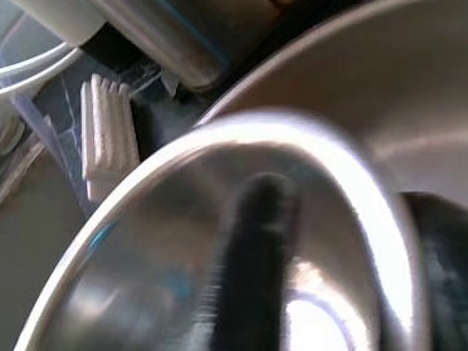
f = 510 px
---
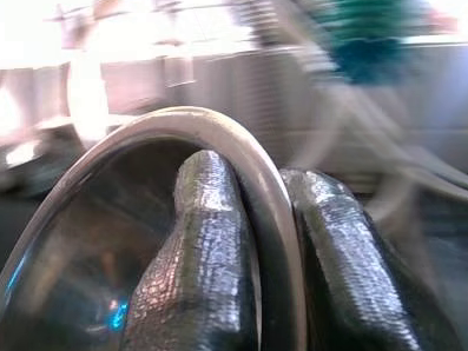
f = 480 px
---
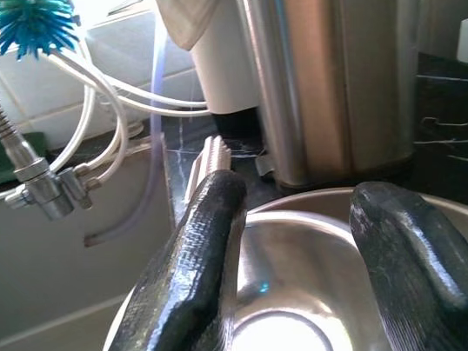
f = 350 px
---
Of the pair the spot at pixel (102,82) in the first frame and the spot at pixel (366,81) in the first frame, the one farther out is the spot at pixel (102,82) in the first frame.
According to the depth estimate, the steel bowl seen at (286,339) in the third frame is 0.166 m from the camera.
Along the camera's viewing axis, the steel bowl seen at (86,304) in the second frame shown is 0.164 m out.
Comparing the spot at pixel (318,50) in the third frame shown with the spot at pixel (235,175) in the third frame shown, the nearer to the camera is the spot at pixel (235,175) in the third frame shown.
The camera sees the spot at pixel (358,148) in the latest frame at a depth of 0.243 m.
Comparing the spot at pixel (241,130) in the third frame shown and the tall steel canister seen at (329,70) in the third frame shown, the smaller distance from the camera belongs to the tall steel canister seen at (329,70) in the third frame shown.
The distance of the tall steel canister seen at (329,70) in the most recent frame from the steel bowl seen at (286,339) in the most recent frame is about 0.157 m.
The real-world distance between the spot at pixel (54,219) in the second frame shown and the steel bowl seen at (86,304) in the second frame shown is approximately 0.032 m.
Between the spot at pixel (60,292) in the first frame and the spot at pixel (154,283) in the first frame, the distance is 0.026 m.
